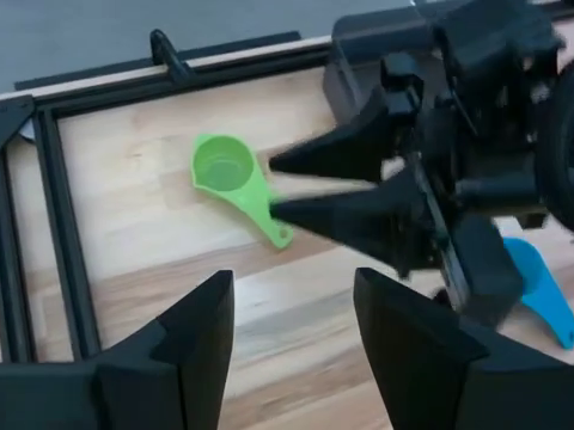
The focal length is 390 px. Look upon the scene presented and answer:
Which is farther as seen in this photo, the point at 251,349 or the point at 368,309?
the point at 251,349

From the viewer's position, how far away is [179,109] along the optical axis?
0.428 meters

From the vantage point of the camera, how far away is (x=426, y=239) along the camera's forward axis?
193 mm

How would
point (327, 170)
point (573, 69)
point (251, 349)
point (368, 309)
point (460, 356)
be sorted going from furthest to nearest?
point (251, 349) > point (327, 170) > point (573, 69) > point (368, 309) > point (460, 356)

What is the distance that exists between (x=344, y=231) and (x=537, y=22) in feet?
0.389

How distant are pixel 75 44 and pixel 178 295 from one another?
127.2cm

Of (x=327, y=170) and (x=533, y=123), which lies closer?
(x=533, y=123)

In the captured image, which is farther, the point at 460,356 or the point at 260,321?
the point at 260,321

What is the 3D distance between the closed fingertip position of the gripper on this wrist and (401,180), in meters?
0.109

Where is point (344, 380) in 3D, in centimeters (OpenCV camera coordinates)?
(5.3, 15.4, 36.2)

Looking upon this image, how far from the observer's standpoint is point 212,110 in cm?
43.6

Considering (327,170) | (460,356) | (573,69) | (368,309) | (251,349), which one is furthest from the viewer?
(251,349)

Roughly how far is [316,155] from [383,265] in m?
0.213

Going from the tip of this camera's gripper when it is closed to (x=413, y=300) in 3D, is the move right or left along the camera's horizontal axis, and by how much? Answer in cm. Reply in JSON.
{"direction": "right", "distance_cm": 2.5}

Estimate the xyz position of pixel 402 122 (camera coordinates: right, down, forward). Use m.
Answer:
(0.066, -0.054, 0.229)

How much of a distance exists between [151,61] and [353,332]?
1.231 feet

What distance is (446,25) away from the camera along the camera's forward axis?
178 mm

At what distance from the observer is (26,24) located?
4.092 ft

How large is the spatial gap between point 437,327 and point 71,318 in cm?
33.3

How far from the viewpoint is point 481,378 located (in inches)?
2.23

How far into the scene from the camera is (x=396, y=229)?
200mm

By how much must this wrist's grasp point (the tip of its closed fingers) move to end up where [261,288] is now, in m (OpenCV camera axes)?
(-0.028, 0.052, 0.267)

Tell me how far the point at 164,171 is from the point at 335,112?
206 millimetres

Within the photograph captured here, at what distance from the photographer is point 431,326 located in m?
0.072

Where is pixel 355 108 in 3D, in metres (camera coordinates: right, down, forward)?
(0.068, -0.107, 0.394)

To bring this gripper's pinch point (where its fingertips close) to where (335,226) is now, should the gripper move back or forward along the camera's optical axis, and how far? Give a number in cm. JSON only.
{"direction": "forward", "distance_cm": 9.6}

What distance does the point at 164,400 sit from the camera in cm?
5.0
